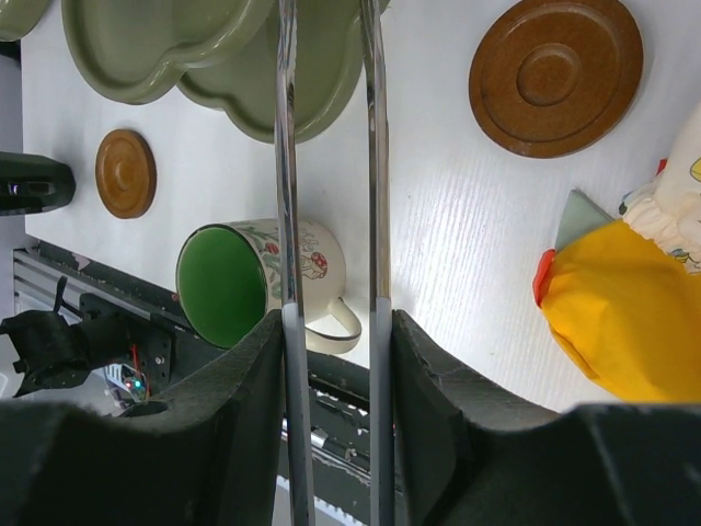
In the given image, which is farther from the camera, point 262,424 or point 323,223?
point 323,223

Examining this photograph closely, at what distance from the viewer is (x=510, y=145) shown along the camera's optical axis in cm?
33.8

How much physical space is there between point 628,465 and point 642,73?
13.43 inches

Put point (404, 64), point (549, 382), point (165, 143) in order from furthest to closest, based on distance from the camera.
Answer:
1. point (165, 143)
2. point (404, 64)
3. point (549, 382)

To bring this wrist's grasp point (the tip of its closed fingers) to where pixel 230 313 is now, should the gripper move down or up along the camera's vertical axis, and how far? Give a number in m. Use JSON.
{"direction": "down", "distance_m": 0.027}

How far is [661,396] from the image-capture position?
24.1 centimetres

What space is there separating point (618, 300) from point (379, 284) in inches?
8.23

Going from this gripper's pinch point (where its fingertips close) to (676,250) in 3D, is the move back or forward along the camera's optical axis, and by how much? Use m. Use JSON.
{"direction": "forward", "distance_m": 0.124}

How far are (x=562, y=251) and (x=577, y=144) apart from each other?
7.2 centimetres

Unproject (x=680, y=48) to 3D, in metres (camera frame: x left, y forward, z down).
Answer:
(-0.200, 0.289, -0.130)

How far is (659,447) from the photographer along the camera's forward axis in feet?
0.11

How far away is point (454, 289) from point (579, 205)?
112 millimetres

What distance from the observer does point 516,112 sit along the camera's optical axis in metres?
0.33

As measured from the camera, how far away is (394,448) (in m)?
0.12

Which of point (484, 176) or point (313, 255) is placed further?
point (313, 255)

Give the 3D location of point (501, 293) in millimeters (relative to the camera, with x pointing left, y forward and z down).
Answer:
(-115, 363, 23)

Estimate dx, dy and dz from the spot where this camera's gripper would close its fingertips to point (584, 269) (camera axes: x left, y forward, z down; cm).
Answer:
(-15.5, 15.7, -1.3)

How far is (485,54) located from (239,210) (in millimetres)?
281

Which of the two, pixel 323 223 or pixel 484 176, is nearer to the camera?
pixel 484 176

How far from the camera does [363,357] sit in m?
0.44

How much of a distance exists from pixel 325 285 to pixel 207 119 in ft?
0.78

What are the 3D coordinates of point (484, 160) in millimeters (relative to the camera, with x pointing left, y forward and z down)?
(-101, 358, -77)

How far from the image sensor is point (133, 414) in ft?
0.23

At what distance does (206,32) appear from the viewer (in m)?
0.31

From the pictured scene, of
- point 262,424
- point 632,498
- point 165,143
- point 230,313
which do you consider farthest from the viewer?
point 165,143

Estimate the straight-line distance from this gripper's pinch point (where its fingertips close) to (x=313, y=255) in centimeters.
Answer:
24.9

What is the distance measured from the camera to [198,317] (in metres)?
0.40
